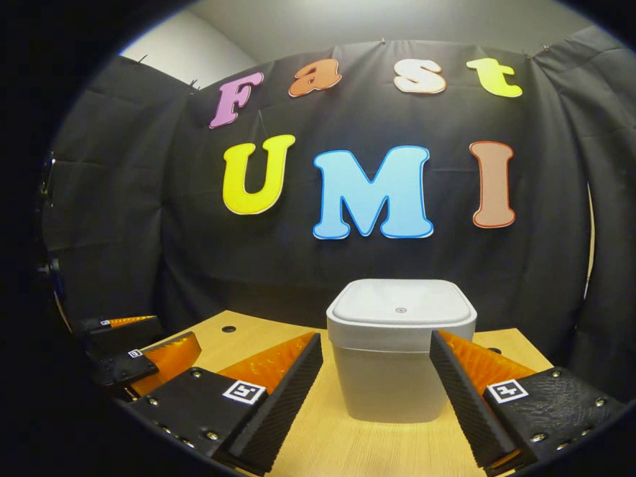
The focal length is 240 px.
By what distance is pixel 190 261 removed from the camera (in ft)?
2.840

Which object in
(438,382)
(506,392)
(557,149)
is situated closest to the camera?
(506,392)

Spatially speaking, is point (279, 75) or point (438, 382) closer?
point (438, 382)

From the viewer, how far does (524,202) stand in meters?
0.483

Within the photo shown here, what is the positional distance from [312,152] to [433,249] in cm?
49.4

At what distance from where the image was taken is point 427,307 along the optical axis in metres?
0.267

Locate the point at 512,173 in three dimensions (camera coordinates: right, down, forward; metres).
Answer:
(0.572, -0.234, 0.483)

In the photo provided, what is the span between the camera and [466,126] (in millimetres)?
510

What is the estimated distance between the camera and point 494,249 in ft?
1.763

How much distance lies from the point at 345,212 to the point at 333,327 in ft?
1.411

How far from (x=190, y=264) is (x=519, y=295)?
1256mm

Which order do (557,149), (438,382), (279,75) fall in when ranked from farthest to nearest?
(279,75) > (557,149) > (438,382)

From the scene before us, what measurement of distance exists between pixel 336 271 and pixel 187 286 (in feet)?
2.242

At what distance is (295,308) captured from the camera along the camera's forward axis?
2.495ft

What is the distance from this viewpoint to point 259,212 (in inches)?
29.34

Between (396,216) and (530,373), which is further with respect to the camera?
(396,216)

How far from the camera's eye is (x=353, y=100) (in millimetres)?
628

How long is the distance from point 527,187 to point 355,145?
0.570 m

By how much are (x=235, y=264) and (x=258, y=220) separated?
0.682ft

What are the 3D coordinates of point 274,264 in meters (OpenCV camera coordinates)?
(-0.150, 0.095, 0.756)

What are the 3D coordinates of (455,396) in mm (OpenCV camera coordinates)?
(60, 90, 71)

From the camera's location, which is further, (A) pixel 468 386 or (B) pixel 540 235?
(B) pixel 540 235

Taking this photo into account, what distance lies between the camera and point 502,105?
45.1cm
